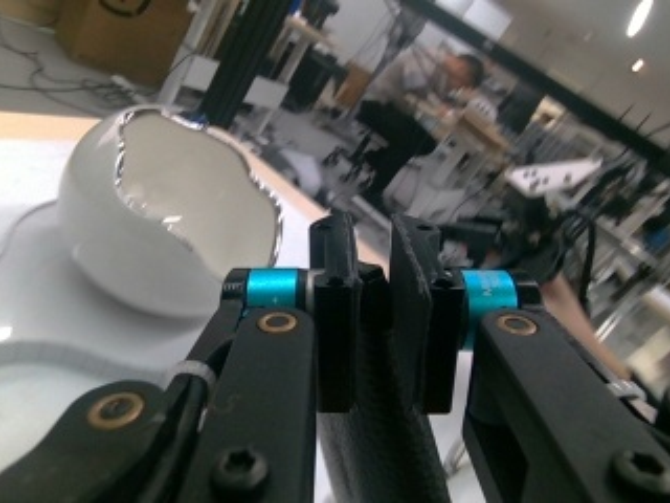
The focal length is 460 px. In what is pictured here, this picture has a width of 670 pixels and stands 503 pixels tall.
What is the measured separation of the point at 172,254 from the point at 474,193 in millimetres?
2739

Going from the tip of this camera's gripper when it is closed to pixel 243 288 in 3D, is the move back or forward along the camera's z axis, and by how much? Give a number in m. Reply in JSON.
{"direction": "back", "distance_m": 0.023}

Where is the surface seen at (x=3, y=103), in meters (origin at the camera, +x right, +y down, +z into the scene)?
(-1.187, -0.528, 1.602)

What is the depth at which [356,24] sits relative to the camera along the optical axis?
3304 mm

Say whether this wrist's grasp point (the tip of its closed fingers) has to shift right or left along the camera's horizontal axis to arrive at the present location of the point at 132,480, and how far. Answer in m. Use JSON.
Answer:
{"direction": "left", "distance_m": 0.031}

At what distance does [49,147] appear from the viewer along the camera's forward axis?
38.0 cm

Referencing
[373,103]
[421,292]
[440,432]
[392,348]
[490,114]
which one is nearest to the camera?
[421,292]

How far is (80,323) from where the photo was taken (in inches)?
9.61

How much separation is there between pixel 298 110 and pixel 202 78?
1.005 m

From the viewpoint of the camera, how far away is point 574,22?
396.4 cm

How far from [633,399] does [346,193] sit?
2858 millimetres

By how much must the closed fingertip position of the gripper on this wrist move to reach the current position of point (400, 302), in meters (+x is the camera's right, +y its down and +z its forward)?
(0.006, 0.004, -0.010)

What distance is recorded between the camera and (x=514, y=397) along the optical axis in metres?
0.062

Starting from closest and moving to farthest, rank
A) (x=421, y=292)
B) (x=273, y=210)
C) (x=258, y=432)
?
(x=258, y=432)
(x=421, y=292)
(x=273, y=210)

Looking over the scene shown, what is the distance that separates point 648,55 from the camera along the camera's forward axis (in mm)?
3853

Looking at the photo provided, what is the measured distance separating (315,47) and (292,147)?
0.715 meters

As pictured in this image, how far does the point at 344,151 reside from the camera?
10.374ft

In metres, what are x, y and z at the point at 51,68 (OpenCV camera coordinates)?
(-1.287, -0.832, 2.035)

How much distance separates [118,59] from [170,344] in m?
2.534

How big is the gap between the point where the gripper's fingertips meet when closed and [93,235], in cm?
17.8

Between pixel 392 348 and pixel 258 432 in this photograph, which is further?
pixel 392 348

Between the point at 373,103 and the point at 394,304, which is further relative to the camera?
the point at 373,103

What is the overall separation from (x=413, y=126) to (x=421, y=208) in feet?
1.699

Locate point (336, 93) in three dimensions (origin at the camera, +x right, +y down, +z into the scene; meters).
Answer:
(0.007, -1.184, 3.405)

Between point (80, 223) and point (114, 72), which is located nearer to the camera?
point (80, 223)

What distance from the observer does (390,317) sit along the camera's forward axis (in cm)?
11.5

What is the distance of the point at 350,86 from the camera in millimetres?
3409
